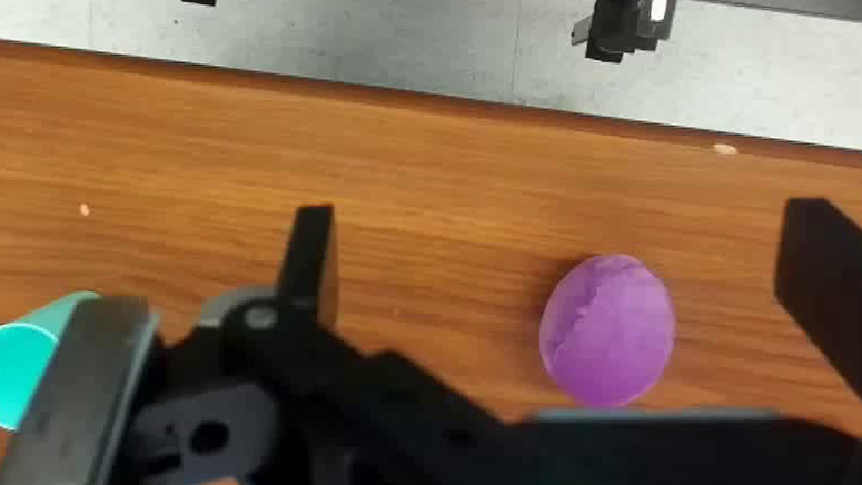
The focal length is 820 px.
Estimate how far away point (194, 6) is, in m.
1.203
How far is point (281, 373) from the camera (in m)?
0.102
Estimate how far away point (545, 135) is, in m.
0.402
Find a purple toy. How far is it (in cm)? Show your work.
Pixel: (605, 329)
Endpoints: (557, 382), (659, 280)
Size in the image = sqrt((659 - 557)^2 + (382 - 280)^2) = 144 px
Physical size ≈ 6.3 cm
Depth = focal length * physical size / size in the image = 820 * 6.3 / 144 = 35.9 cm
